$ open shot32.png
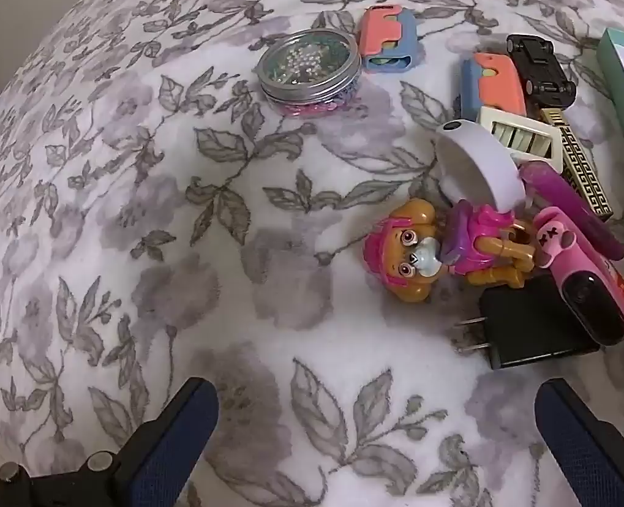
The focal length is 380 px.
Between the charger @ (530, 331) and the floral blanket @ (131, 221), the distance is 0.258 m.
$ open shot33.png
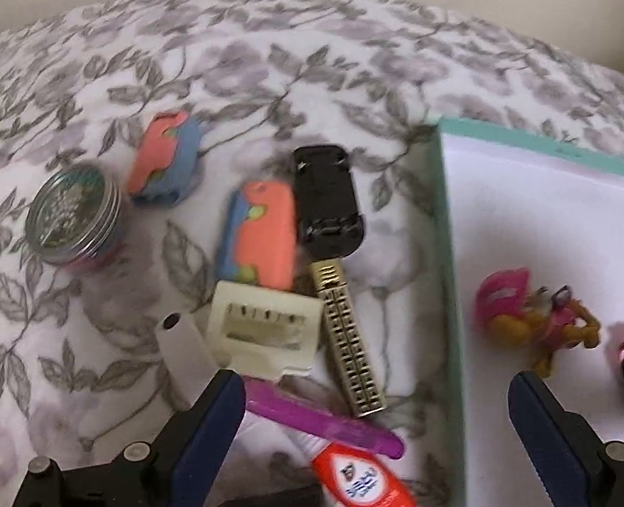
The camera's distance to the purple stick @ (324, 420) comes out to 0.145 m.
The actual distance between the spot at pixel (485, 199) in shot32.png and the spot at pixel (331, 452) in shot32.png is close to 0.146 m.
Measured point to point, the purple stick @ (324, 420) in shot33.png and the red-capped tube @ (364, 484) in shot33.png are 0.038 m apart.
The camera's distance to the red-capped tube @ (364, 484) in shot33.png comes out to 0.144 m.
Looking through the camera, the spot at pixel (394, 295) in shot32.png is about 0.190 m away.
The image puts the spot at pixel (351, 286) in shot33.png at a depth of 0.208 m.
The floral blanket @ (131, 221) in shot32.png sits 0.252 m from the camera.
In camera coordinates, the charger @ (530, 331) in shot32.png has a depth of 0.143 m.
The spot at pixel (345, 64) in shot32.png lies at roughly 0.218 m from the camera.
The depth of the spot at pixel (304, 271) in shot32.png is 0.207 m.
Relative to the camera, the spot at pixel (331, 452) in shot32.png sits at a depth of 0.168 m.
